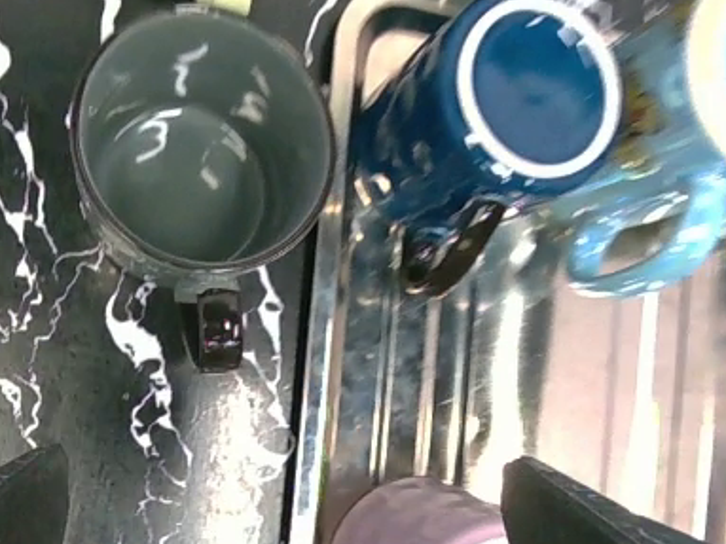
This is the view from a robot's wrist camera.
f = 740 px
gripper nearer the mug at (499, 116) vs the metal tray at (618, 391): The mug
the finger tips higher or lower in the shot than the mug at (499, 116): Lower
